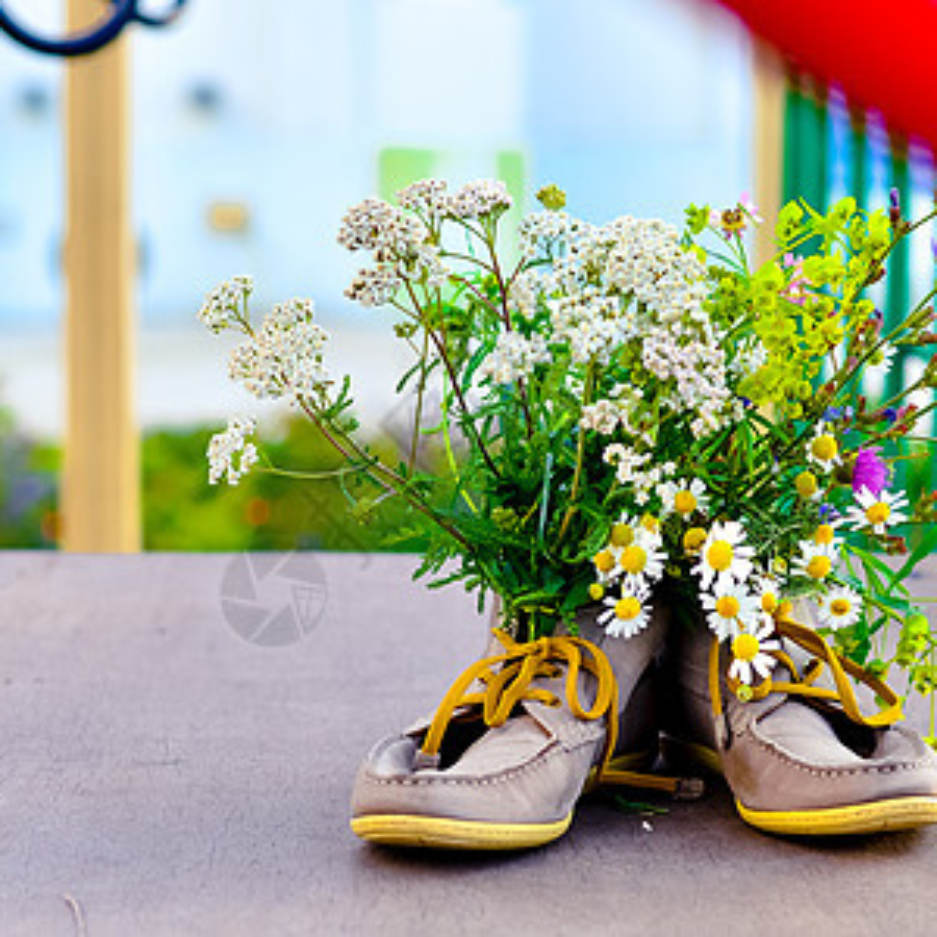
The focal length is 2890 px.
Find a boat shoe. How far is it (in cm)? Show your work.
Position in the image: (516, 744)
Edge pixels: (354, 832), (663, 644)
Apparent size = √((663 − 354)² + (832 − 644)²) = 362 px
Actual size ≈ 16.4 cm
Distance = focal length × actual size ÷ apparent size = 2890 × 16.4 ÷ 362 = 130.9 cm
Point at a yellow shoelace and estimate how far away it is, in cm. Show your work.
Position in the image: (813, 676)
Edge pixels: (710, 654), (901, 701)
Apparent size = √((901 − 710)² + (701 − 654)²) = 197 px
Actual size ≈ 9.1 cm
Distance = focal length × actual size ÷ apparent size = 2890 × 9.1 ÷ 197 = 133.5 cm
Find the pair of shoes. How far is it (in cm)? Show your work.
Position in the image: (623, 729)
Edge pixels: (366, 760), (922, 741)
Apparent size = √((922 − 366)² + (760 − 741)²) = 556 px
Actual size ≈ 25.5 cm
Distance = focal length × actual size ÷ apparent size = 2890 × 25.5 ÷ 556 = 132.5 cm
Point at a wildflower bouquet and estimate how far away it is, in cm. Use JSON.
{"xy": [676, 426], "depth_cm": 135.8}
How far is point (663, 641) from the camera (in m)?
1.398
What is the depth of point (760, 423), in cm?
136.7
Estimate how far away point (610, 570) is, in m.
1.321
